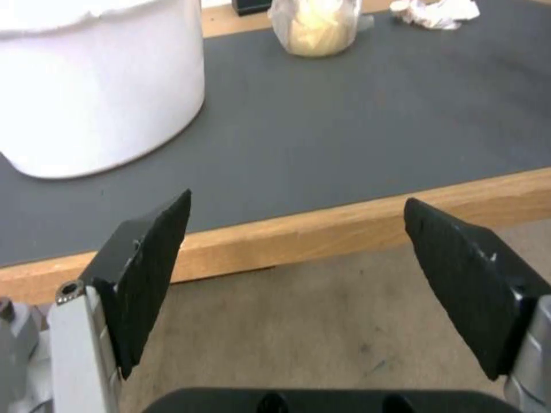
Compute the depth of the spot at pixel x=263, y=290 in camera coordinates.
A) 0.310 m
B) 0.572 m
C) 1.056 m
C
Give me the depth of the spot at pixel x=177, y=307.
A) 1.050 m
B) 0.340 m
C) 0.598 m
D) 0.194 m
A
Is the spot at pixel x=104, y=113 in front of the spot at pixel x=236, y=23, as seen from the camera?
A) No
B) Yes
B
